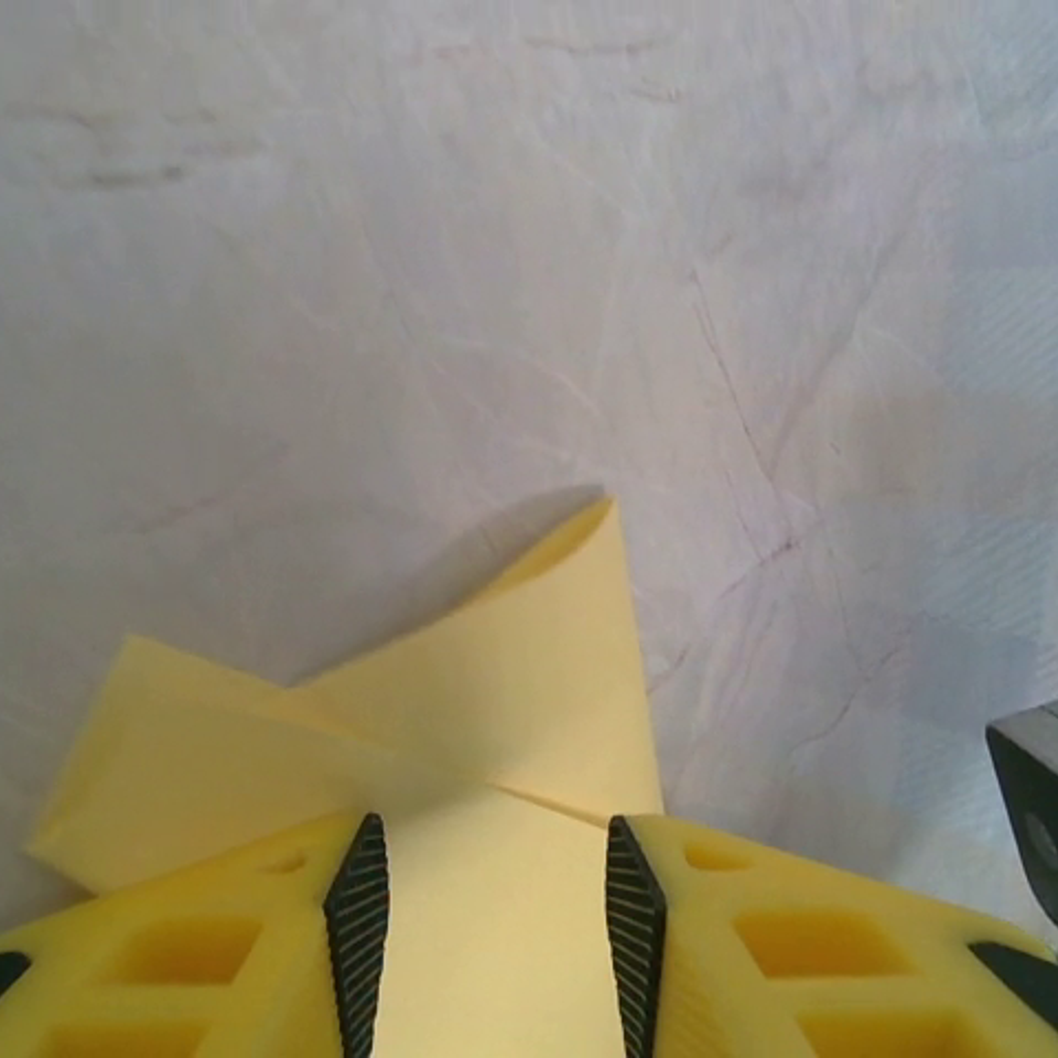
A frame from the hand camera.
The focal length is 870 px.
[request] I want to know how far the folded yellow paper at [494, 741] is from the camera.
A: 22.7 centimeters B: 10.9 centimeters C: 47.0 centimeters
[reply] B
